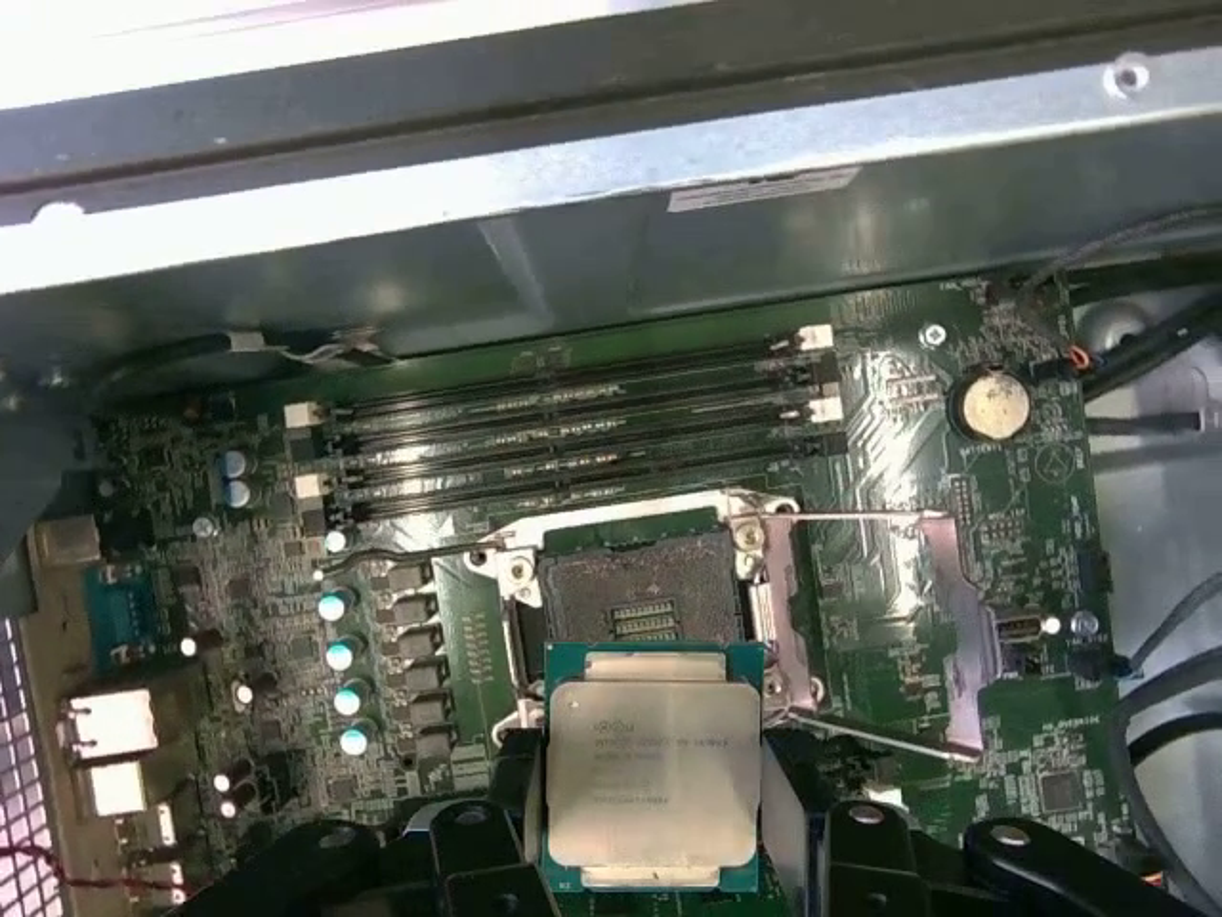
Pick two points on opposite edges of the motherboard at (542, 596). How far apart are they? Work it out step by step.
Physical size ≈ 30.4 cm
Edge pixels: (92, 627), (1103, 559)
Size in the image = √((1103 - 92)² + (627 - 559)²) = 1013 px
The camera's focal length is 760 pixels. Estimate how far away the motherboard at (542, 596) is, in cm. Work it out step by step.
Depth = focal length × physical size / size in the image = 760 × 30.4 / 1013 = 22.8 cm
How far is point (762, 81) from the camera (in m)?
0.080
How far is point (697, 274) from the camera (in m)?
0.181
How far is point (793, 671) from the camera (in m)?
0.221
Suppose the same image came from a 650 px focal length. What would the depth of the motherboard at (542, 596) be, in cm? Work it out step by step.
Depth = focal length × physical size / size in the image = 650 × 30.4 / 1013 = 19.5 cm
